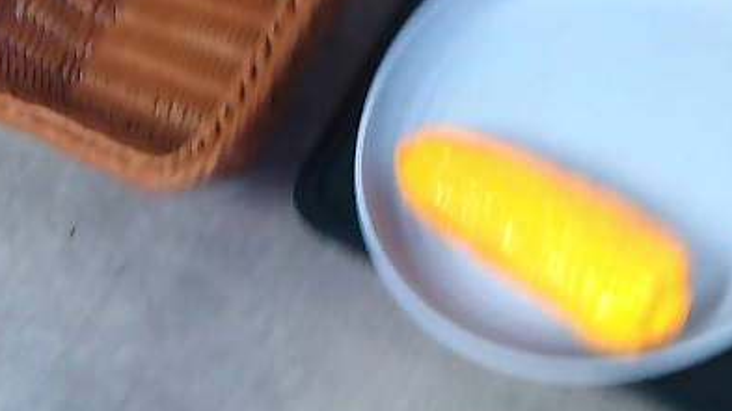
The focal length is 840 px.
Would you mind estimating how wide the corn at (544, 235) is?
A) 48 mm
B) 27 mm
A
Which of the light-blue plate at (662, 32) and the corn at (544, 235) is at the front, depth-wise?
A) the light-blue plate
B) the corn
B
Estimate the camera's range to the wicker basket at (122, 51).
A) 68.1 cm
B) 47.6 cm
B
